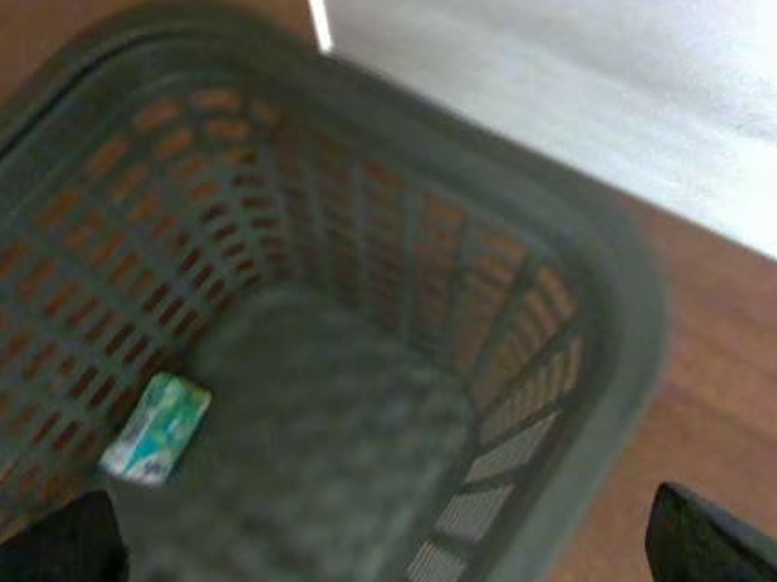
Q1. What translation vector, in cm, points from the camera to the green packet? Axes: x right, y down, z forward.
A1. (-17.3, 10.6, 41.5)

